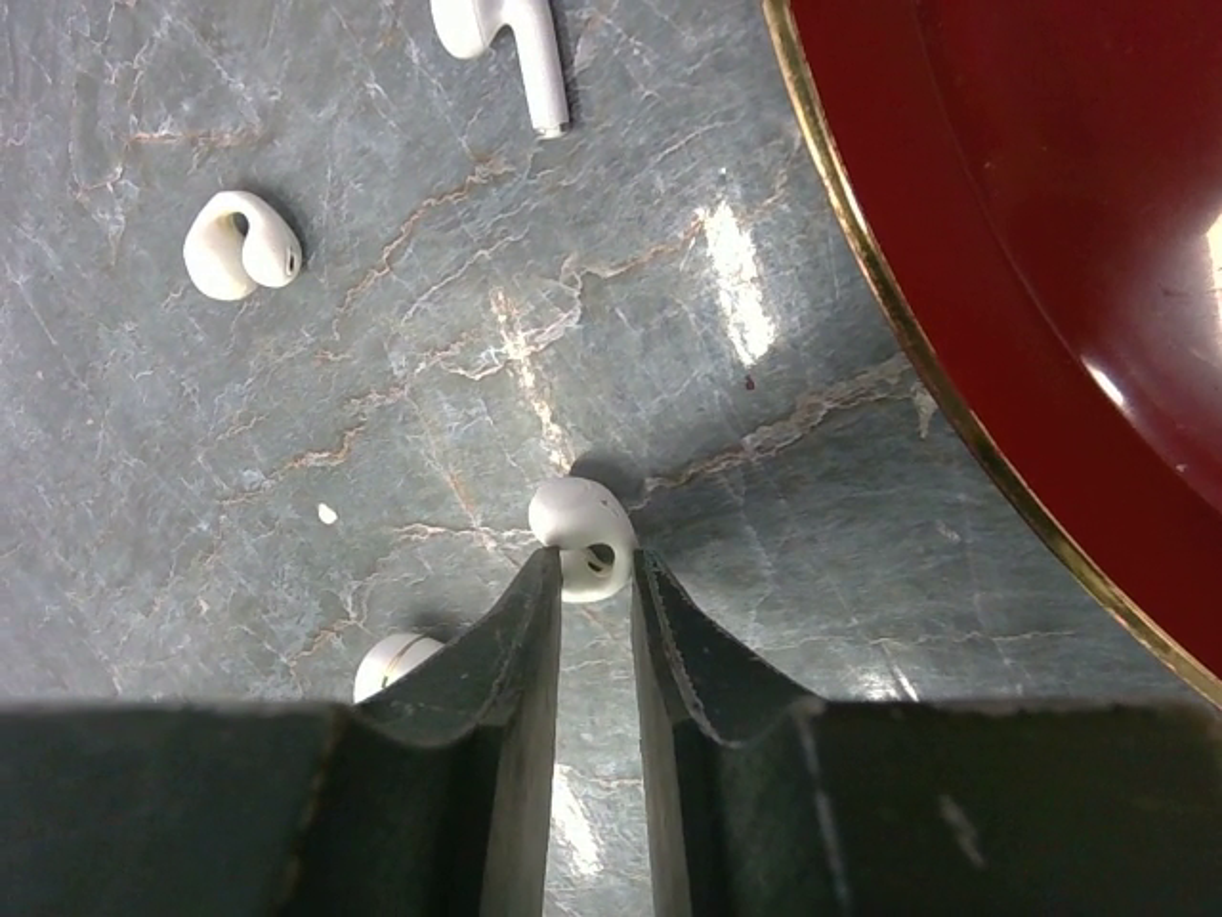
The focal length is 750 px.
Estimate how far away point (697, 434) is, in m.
0.14
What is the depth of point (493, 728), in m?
0.07
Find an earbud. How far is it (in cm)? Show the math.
Position in the image: (231, 262)
Edges: (201, 214), (272, 286)
Apparent size = √((272 - 201)² + (286 - 214)²) = 101 px
Physical size ≈ 2.4 cm
Distance = focal length · physical size / apparent size = 750 · 2.4 / 101 = 17.8 cm
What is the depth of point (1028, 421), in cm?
8.8
